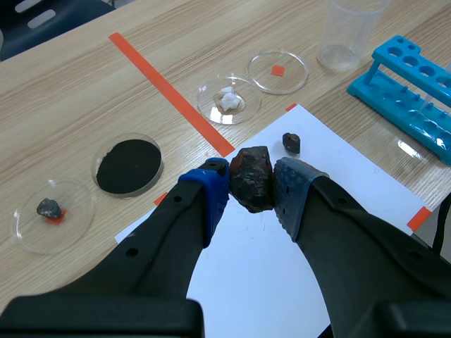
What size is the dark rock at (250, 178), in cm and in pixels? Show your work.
Physical size: about 3.4 cm
Edges: (249, 148), (252, 213)
Apparent size = sqrt((252 - 249)^2 + (213 - 148)^2) = 65 px
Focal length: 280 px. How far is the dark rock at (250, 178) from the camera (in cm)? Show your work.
Distance = focal length * physical size / apparent size = 280 * 3.4 / 65 = 14.6 cm
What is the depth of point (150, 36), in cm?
47.8
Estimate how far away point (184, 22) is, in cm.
49.3
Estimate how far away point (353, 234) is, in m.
0.09
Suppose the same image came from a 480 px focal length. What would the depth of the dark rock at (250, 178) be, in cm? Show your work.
Distance = focal length * physical size / apparent size = 480 * 3.4 / 65 = 25.1 cm
